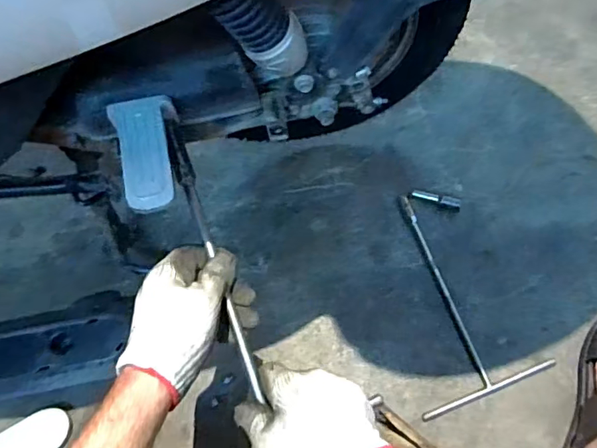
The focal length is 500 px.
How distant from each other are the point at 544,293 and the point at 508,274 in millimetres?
57

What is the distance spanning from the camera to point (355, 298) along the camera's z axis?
71.1 cm

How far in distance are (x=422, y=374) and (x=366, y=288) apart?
5.55 inches

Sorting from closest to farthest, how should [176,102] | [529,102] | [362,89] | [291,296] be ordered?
1. [176,102]
2. [362,89]
3. [291,296]
4. [529,102]

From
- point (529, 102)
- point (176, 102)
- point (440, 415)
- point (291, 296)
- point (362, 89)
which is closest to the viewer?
point (176, 102)

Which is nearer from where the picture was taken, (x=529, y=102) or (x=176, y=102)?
(x=176, y=102)

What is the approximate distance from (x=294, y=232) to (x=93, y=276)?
295 millimetres

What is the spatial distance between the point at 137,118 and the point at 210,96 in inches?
2.95

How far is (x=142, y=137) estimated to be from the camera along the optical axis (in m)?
0.447

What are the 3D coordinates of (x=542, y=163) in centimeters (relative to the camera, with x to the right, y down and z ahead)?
(39.1, -9.7, 75.0)

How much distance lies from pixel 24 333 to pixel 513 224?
0.696m

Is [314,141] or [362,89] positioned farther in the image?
[314,141]

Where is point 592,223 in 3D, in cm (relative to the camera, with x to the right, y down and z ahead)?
(45.2, 0.0, 71.4)

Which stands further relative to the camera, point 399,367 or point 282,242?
point 282,242

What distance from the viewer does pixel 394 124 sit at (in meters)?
0.801

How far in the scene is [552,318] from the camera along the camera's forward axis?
0.672 meters

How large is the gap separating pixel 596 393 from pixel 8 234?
2.797ft

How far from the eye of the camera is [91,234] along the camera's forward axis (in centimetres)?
77.8

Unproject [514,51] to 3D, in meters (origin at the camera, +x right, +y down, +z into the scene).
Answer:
(0.405, -0.323, 0.879)

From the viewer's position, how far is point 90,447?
33.4 centimetres

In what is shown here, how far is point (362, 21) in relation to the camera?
1.519 feet

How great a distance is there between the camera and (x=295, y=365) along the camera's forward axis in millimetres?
685

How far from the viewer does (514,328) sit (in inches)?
26.58
